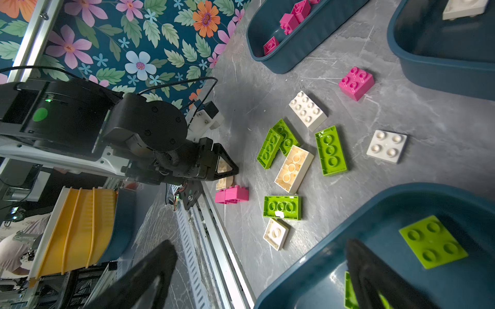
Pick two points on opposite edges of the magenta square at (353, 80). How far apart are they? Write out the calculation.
Actual span ≈ 3.6 cm
Opposite edges: (347, 74), (366, 91)
Span in the image = √((366 - 347)² + (91 - 74)²) = 25 px
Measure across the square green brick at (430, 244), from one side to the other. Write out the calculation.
Actual span ≈ 3.2 cm
Opposite edges: (416, 255), (448, 232)
Span in the image = √((448 - 416)² + (255 - 232)²) = 39 px
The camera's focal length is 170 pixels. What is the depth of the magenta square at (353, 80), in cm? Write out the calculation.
Distance from the camera = focal length · actual span / span in the image = 170 · 3.6 / 25 = 24.5 cm
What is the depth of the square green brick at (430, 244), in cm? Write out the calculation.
Distance from the camera = focal length · actual span / span in the image = 170 · 3.2 / 39 = 13.9 cm
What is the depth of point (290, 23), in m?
0.360
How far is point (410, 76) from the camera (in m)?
0.194
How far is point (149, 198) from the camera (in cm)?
63.7
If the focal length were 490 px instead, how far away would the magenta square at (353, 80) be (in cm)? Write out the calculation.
Distance from the camera = focal length · actual span / span in the image = 490 · 3.6 / 25 = 70.6 cm
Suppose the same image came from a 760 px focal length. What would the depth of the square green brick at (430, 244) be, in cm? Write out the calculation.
Distance from the camera = focal length · actual span / span in the image = 760 · 3.2 / 39 = 62.4 cm
